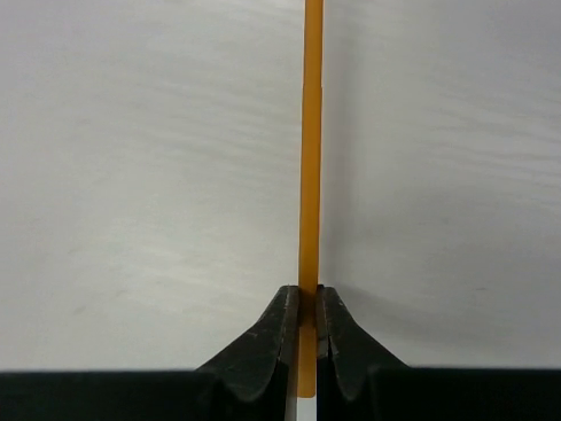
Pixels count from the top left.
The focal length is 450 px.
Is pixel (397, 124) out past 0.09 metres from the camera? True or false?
True
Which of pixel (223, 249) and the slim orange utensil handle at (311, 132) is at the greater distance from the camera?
Pixel (223, 249)
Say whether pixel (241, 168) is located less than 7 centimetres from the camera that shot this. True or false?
False
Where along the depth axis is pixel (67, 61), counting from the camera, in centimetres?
16.5 centimetres
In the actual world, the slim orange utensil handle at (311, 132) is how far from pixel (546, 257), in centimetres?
9.3 centimetres
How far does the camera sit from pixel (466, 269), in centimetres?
15.7 centimetres
